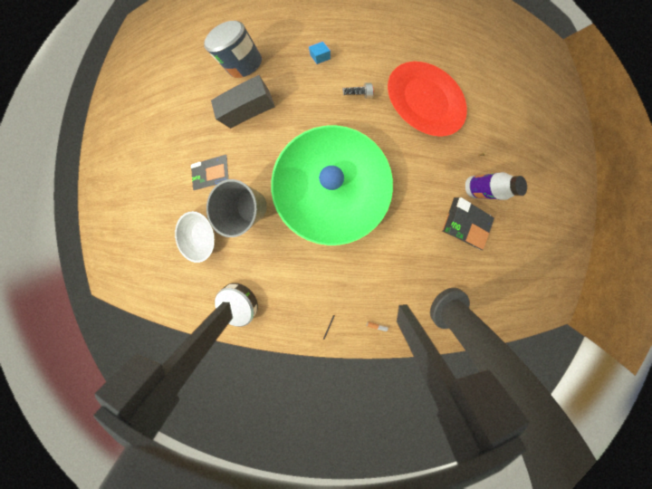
How far into the scene is the bottle at column 495, row 186, counting from the camera? 25.0cm from the camera.
how far away is the battery at column 377, row 326 from the spot at pixel column 219, row 372 Around 193.5cm, point to point.
what depth is the can at column 239, row 302 at It's roughly 36.7cm from the lens.
